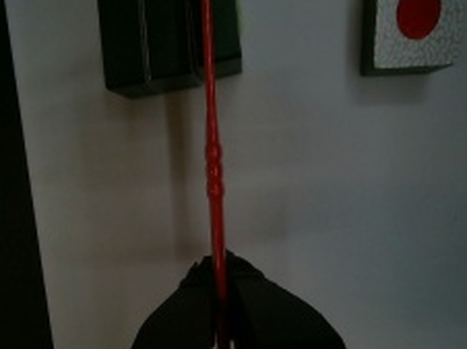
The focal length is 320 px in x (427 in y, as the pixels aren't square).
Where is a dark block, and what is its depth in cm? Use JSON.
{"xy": [118, 1], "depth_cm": 13.6}
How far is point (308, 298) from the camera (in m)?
0.17
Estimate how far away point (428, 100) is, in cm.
15.5
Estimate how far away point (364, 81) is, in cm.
15.7
